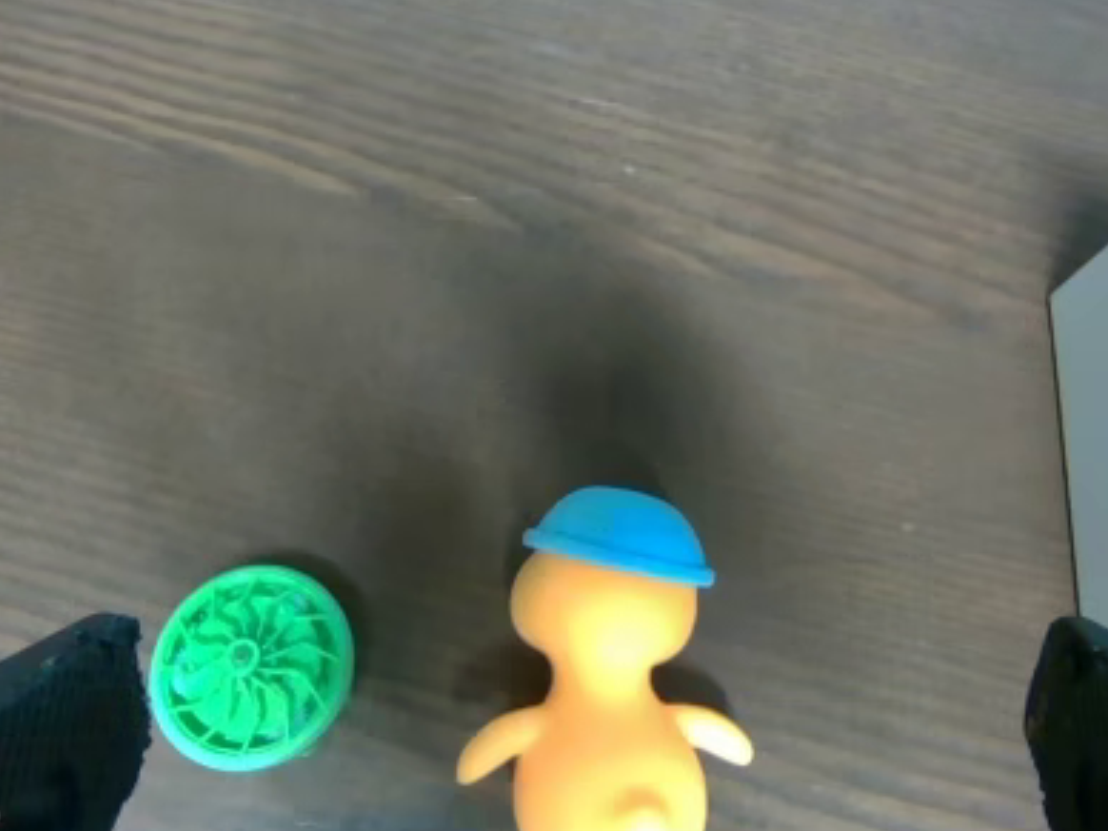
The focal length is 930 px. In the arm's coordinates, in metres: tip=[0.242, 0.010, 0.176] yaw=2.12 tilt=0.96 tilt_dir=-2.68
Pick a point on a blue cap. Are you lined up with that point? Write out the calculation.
Blue cap: at (615, 526)
Spot straight below the gripper: (481, 766)
Gap right in the image ≈ 0.032 m
Gap up in the image ≈ 0.059 m
Image right, in the arm's axes = (cos(yaw), sin(yaw)) = (cos(2.12), sin(2.12)) = (-0.522, 0.853)
Image up, in the arm's axes = (-sin(yaw), cos(yaw)) = (-0.853, -0.522)
Move = gap right * image right + gap up * image up = 0.032 * (-0.522, 0.853) + 0.059 * (-0.853, -0.522) = (-0.067, -0.004) m
Goal = tip + move = (0.242, 0.010) + (-0.067, -0.004) = (0.175, 0.006) m
Length of the move = sqrt((-0.067)^2 + (-0.004)^2) = 0.067 m
Lined up (within 0.02 m)? 0.067 >= 0.02, so no
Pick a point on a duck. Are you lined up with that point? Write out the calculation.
Duck: at (609, 789)
Spot straight below the gripper: (481, 766)
Gap right in the image ≈ 0.030 m
Gap up in the image ≈ -0.005 m
Image right, in the arm's axes = (cos(yaw), sin(yaw)) = (cos(2.12), sin(2.12)) = (-0.522, 0.853)
Image up, in the arm's axes = (-sin(yaw), cos(yaw)) = (-0.853, -0.522)
Move = gap right * image right + gap up * image up = 0.030 * (-0.522, 0.853) + (-0.005) * (-0.853, -0.522) = (-0.011, 0.028) m
Goal = tip + move = (0.242, 0.010) + (-0.011, 0.028) = (0.231, 0.038) m
Length of the move = sqrt((-0.011)^2 + 0.028^2) = 0.030 m
Lined up (within 0.02 m)? 0.030 >= 0.02, so no
